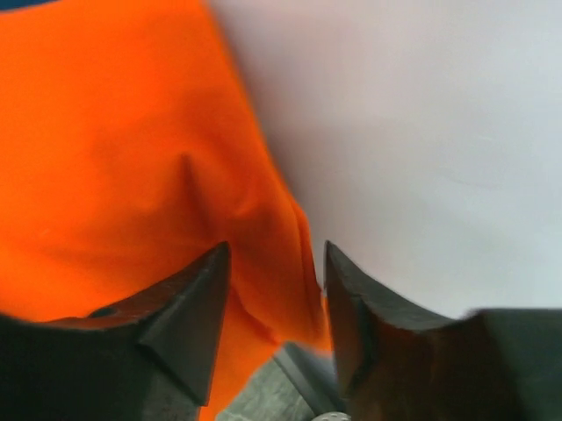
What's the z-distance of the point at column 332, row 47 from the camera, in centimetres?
The camera is 10.6 centimetres from the point at column 332, row 47.
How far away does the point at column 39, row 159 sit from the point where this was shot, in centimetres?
The depth is 13.6 centimetres.
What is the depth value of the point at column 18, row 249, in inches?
It's 5.5 inches away.
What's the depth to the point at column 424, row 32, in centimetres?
Looks like 8.7 centimetres.
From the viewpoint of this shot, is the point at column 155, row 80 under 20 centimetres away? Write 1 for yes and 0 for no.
1
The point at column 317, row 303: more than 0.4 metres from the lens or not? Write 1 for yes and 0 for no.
0
